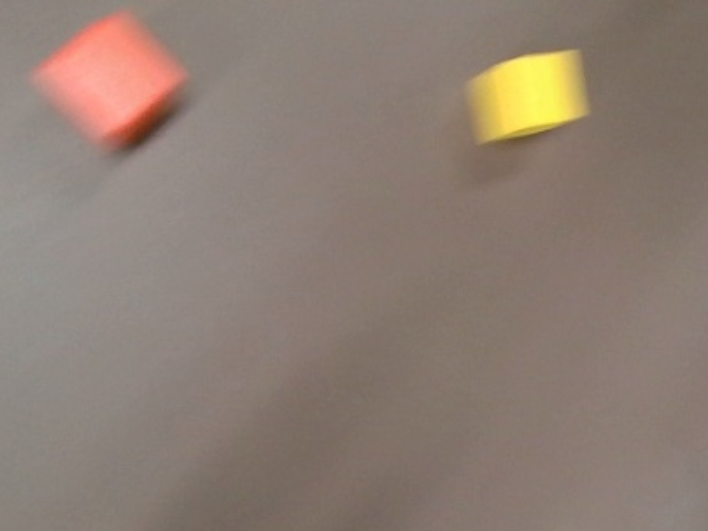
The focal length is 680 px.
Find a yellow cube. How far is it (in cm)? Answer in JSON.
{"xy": [528, 93], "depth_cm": 49.6}
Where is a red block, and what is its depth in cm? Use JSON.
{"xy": [116, 83], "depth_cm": 39.7}
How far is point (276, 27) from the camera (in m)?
0.472
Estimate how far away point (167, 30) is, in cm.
44.4
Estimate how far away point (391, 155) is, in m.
0.513
